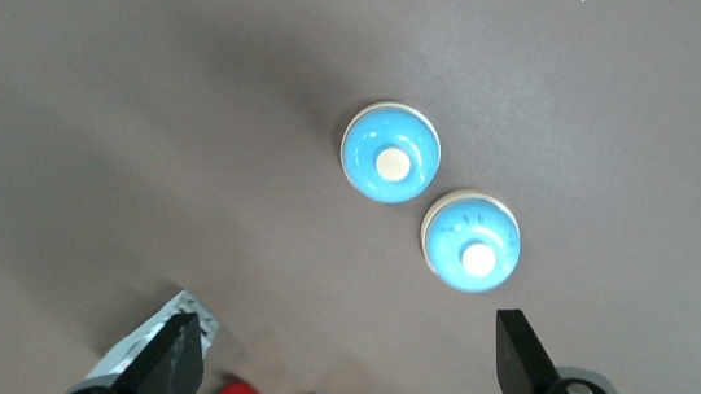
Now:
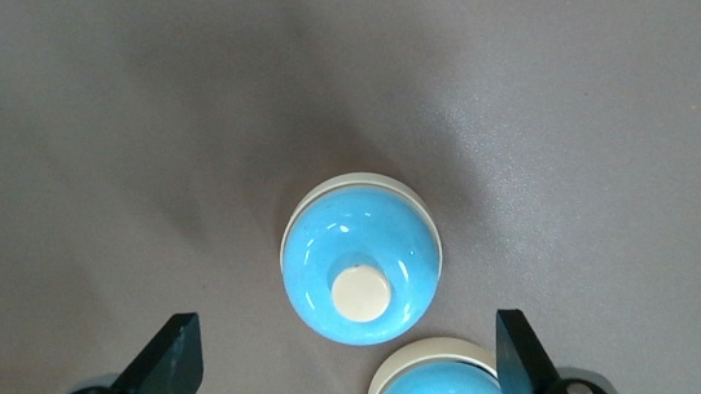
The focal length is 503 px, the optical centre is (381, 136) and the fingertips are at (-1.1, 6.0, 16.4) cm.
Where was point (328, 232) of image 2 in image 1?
[365, 138]
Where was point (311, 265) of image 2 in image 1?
[361, 158]
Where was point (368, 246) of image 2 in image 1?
[390, 139]
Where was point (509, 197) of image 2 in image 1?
[470, 92]
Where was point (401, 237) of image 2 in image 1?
[408, 130]
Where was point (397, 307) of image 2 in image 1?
[416, 168]
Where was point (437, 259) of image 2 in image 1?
[434, 139]
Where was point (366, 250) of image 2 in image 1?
[389, 142]
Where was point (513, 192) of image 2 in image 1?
[472, 87]
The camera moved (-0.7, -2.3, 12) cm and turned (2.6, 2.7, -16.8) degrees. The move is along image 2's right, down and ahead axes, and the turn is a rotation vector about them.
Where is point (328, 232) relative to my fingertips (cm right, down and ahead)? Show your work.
Same point in image 1: (365, 138)
Lens distortion: small
Corrected for the turn = (365, 138) rotated by (-2.6, -2.7, 16.8) degrees = (338, 152)
Disparity in y = 152 - 232 = -80 px
Pixels from centre = 152 - 136 = 16 px
Depth = (focal length * move down - pixels from centre * move ahead) / disparity = (503 * (-2.3) - 16 * 12) / (-80) = (-1156.9 - 192) / (-80) = -1348.9 / (-80) = 16.9 cm
Right of the camera = (x - centre x) * depth / focal length = (328 - 381) * 16.9 / 503 = -1.8 cm
Down from the camera = (y - centre y) * depth / focal length = (232 - 136) * 16.9 / 503 = 3.2 cm
From the fingertips = (right, down, depth) - fingertips = (-1.8, 3.2, 16.9) - (-1.1, 6.0, 16.4) = (-0.7, -2.8, 0.5) cm
Between the fingers? no
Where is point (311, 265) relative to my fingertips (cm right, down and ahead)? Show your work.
Same point in image 1: (361, 158)
Lens distortion: small
Corrected for the turn = (361, 158) rotated by (-2.6, -2.7, 16.8) degrees = (329, 170)
Disparity in y = 170 - 265 = -95 px
Pixels from centre = 170 - 136 = 34 px
Depth = (focal length * move down - pixels from centre * move ahead) / disparity = (503 * (-2.3) - 34 * 12) / (-95) = (-1156.9 - 408) / (-95) = -1564.9 / (-95) = 16.5 cm
Right of the camera = (x - centre x) * depth / focal length = (311 - 381) * 16.5 / 503 = -2.3 cm
Down from the camera = (y - centre y) * depth / focal length = (265 - 136) * 16.5 / 503 = 4.2 cm
From the fingertips = (right, down, depth) - fingertips = (-2.3, 4.2, 16.5) - (-1.1, 6.0, 16.4) = (-1.2, -1.8, 0.1) cm
Between the fingers? maybe
